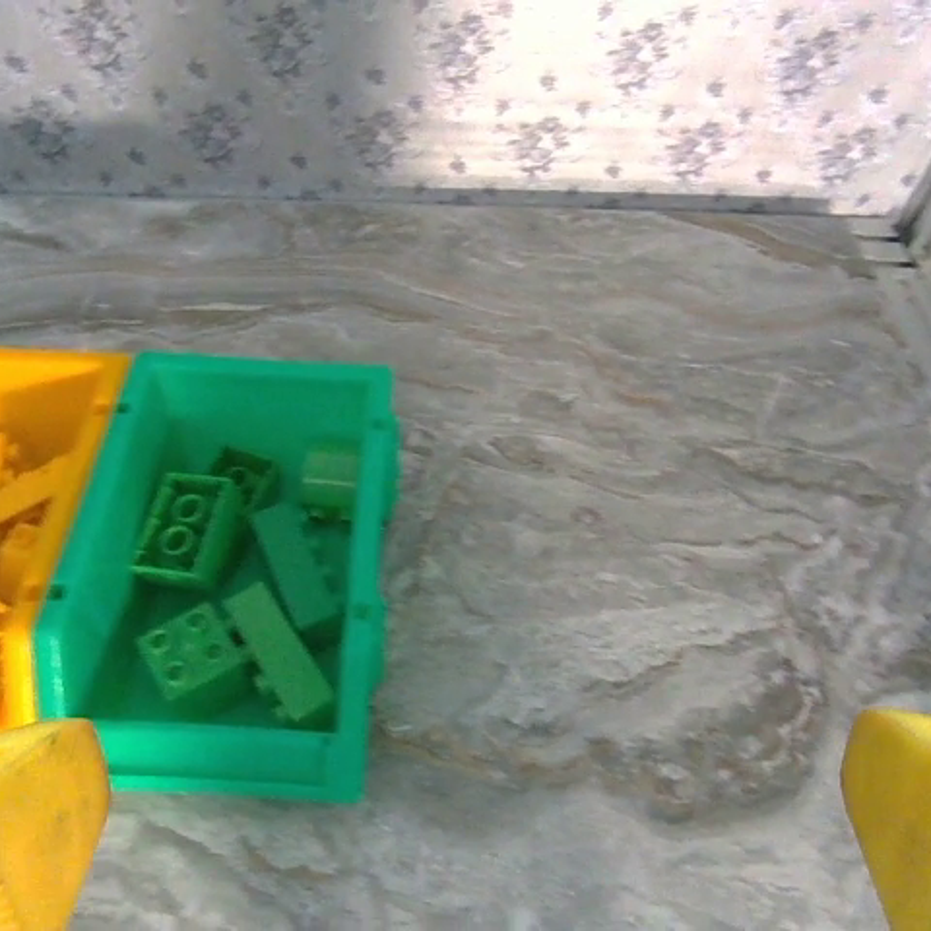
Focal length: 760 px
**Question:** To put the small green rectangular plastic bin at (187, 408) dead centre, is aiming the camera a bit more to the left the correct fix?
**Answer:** yes

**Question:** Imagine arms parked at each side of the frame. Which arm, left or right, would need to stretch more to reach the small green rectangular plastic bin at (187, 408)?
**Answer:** right

